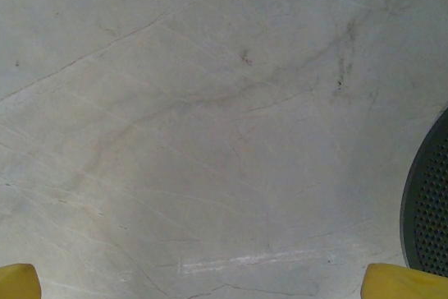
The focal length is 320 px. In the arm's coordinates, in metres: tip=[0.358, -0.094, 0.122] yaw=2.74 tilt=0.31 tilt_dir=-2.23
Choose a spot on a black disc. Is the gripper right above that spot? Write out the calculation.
Black disc: pixel (441, 199)
Going straight down, the gripper lands at: (185, 191)
Error right in the image ≈ 0.160 m
Error up in the image ≈ -0.008 m
Image right, in the arm's axes = (cos(yaw), sin(yaw)) = (cos(2.74), sin(2.74)) = (-0.920, 0.391)
Image up, in the arm's axes = (-sin(yaw), cos(yaw)) = (-0.391, -0.920)
Move = error right * image right + error up * image up = 0.160 * (-0.920, 0.391) + (-0.008) * (-0.391, -0.920) = (-0.144, 0.070) m
Goal = tip + move = (0.358, -0.094) + (-0.144, 0.070) = (0.214, -0.024) m
Distance to move = sqrt((-0.144)^2 + 0.070^2) = 0.160 m
Lined up (within 0.02 m)? 0.160 >= 0.02, so no
